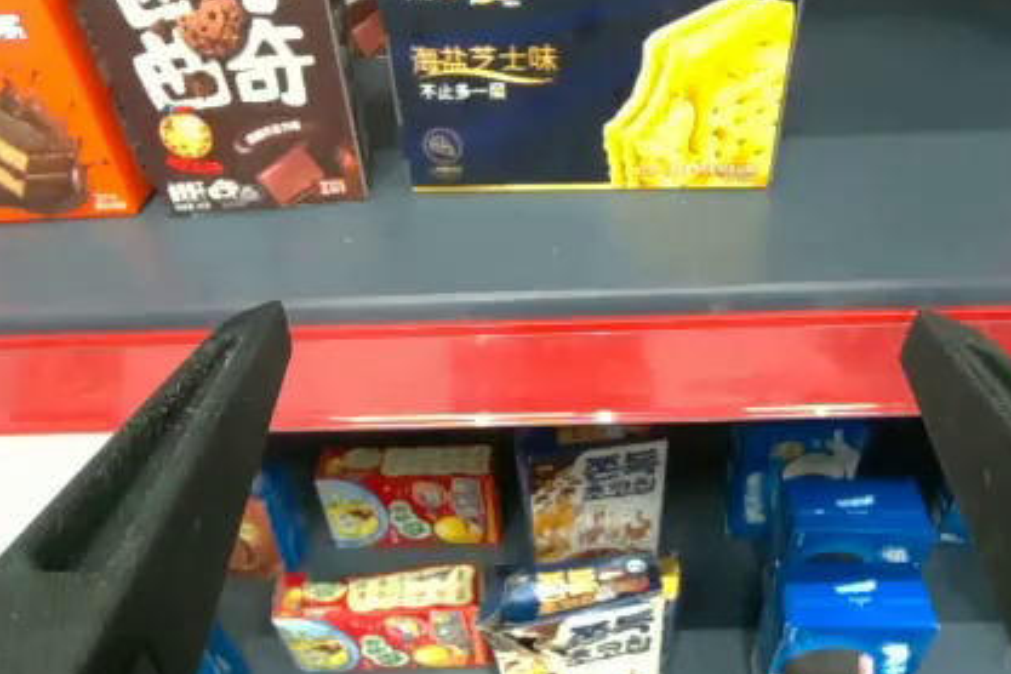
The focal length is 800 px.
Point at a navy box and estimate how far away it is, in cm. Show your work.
Location: (590, 49)
Edge pixels: (391, 61), (789, 61)
Size in pixels = 789 − 391 = 398 px
Physical size ≈ 16.0 cm
Depth = focal length × physical size ÷ size in pixels = 800 × 16.0 ÷ 398 = 32.2 cm
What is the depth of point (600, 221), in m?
0.341
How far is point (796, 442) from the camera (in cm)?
60.4
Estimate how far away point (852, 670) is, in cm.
52.9
